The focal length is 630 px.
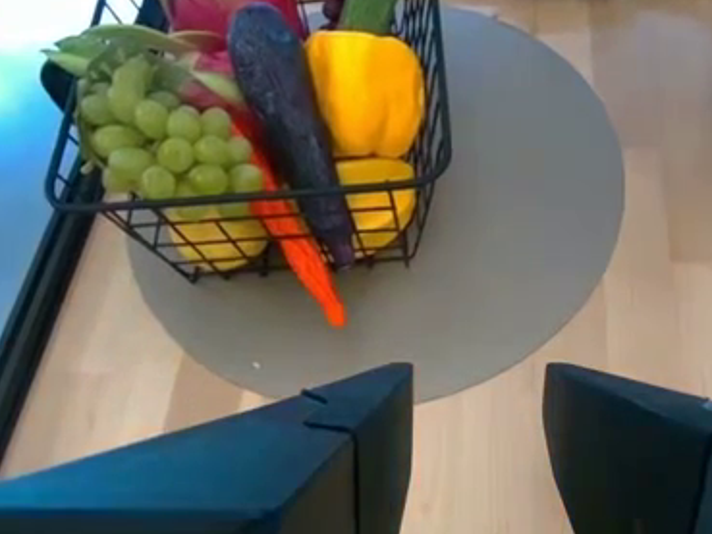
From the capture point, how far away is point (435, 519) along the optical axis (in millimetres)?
358

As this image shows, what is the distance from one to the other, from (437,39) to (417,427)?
0.785ft

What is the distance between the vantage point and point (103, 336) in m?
0.464

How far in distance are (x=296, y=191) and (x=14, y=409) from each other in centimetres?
25.2

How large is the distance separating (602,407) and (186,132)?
32.1 cm

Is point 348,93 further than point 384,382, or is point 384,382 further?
point 348,93

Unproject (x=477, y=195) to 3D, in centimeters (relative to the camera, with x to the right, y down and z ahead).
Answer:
(9.3, -5.4, 47.2)

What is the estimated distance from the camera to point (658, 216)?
440 millimetres

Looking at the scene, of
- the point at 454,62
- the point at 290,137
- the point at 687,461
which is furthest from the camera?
the point at 454,62

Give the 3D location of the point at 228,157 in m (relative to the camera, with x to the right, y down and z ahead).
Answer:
(-0.071, -0.062, 0.364)

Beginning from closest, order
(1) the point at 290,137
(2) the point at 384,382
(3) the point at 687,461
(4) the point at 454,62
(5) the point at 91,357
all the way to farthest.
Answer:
(3) the point at 687,461, (2) the point at 384,382, (1) the point at 290,137, (5) the point at 91,357, (4) the point at 454,62

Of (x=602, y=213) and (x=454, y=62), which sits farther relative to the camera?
(x=454, y=62)

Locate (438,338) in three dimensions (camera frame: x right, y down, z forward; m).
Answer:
(0.056, 0.048, 0.415)

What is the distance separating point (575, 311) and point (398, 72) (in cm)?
19.5

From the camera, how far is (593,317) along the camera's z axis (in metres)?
0.408

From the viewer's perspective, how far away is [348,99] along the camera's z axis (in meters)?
0.389

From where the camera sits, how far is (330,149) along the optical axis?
0.397 meters

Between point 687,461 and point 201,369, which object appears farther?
point 201,369

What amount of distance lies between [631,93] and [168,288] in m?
0.401

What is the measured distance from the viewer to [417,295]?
1.425 feet

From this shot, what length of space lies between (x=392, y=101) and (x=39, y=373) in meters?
0.307

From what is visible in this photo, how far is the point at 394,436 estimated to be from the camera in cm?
8.4

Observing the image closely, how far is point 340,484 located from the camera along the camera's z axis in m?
0.057
